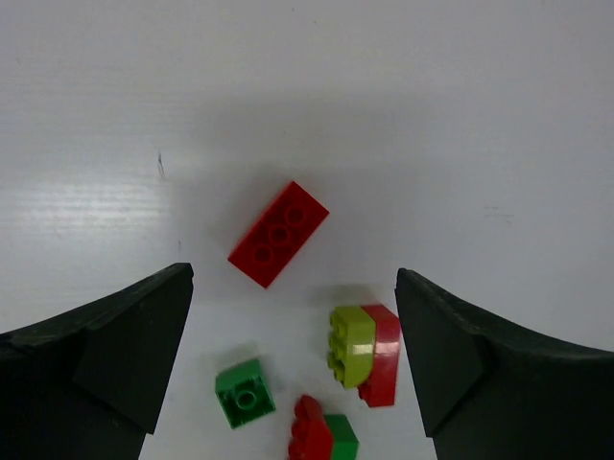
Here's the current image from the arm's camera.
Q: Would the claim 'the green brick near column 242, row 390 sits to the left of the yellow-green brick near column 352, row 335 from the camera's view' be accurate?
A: yes
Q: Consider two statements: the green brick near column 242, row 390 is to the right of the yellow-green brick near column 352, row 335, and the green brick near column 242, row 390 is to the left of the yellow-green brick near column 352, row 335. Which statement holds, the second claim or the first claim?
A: the second claim
